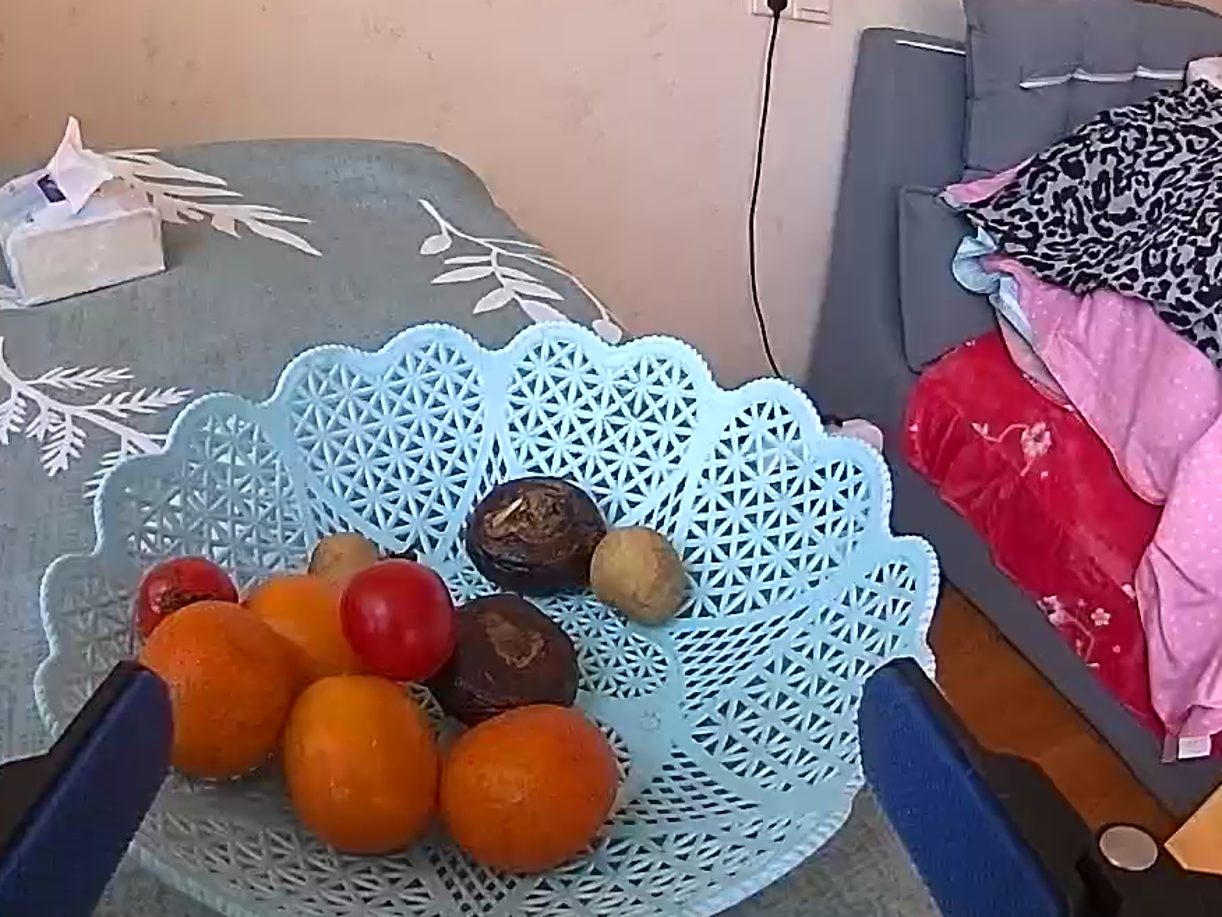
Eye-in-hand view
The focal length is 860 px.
How broad is the small red fruit at (396, 614)?
=> approximately 2.7 centimetres
Find the real distance, not the image one, between the small red fruit at (396, 614) and the orange at (529, 785).
=> approximately 5.0 centimetres
How far away does the small red fruit at (396, 614) sit from the point where this was shot?
=> approximately 19.2 centimetres
The pale blue lattice basket at (730, 709) — depth?
=> approximately 21.0 centimetres
